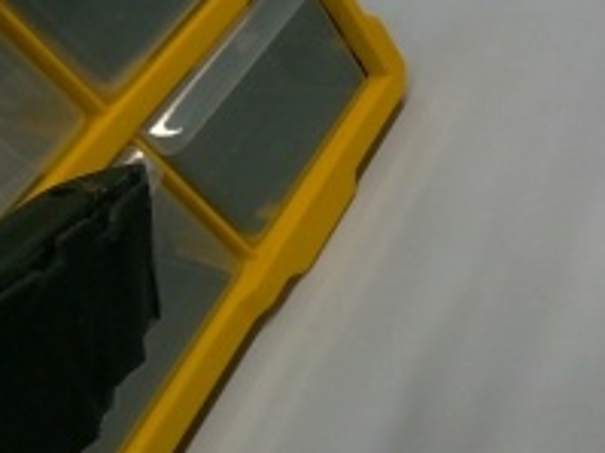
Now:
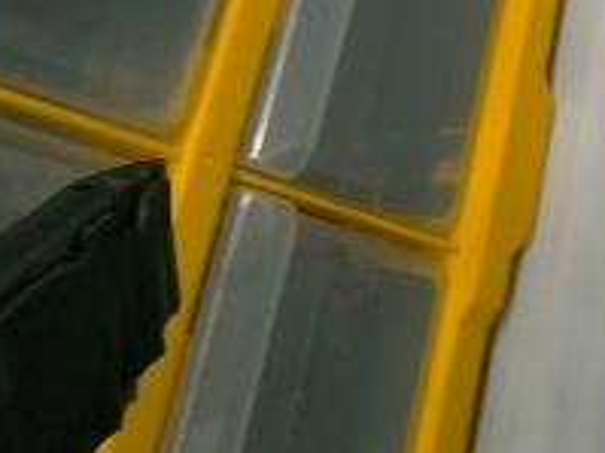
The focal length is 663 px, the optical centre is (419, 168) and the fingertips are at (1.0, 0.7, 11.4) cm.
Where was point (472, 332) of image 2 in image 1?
[244, 316]
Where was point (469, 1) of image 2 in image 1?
[323, 107]
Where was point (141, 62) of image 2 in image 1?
[102, 46]
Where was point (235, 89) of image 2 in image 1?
[157, 89]
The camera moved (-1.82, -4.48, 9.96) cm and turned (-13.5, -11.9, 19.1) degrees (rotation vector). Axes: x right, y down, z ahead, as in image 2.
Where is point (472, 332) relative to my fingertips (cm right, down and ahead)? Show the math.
Same point in image 1: (244, 316)
Lens distortion: small
Without the rotation = (244, 316) rotated by (13.5, 11.9, -19.1) degrees = (416, 182)
Disparity in y = 182 − 332 = -150 px
Pixels from centre = 182 − 168 = 14 px
Depth = (focal length × move down − pixels from centre × move ahead) / disparity = (663 × (-4.48) − 14 × 9.96) / (-150) = (-2970.24 − 139.44) / (-150) = -3109.68 / (-150) = 20.7 cm
Right of the camera = (x − centre x) × depth / focal length = (472 − 419) × 20.7 / 663 = 1.7 cm
Down from the camera = (y − centre y) × depth / focal length = (332 − 168) × 20.7 / 663 = 5.1 cm
From the fingertips = (right, down, depth) − fingertips = (1.7, 5.1, 20.7) − (1.0, 0.7, 11.4) = (0.7, 4.4, 9.3) cm
Is that point where the fingertips would close? no
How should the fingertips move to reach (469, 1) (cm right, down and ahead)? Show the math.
Same point in image 1: (323, 107)
Lens distortion: small
Without the rotation = (323, 107) rotated by (13.5, 11.9, -19.1) degrees = (416, -39)
Disparity in x = 416 − 469 = -53 px
Pixels from centre = 416 − 419 = -3 px
Depth = (focal length × move right − pixels from centre × move ahead) / disparity = (663 × (-1.82) − (-3) × 9.96) / (-53) = (-1206.66 − (-29.88)) / (-53) = -1176.78 / (-53) = 22.2 cm
Right of the camera = (x − centre x) × depth / focal length = (469 − 419) × 22.2 / 663 = 1.7 cm
Down from the camera = (y − centre y) × depth / focal length = (1 − 168) × 22.2 / 663 = -5.6 cm
From the fingertips = (right, down, depth) − fingertips = (1.7, -5.6, 22.2) − (1.0, 0.7, 11.4) = (0.7, -6.3, 10.8) cm
Is that point where the fingertips would close? no
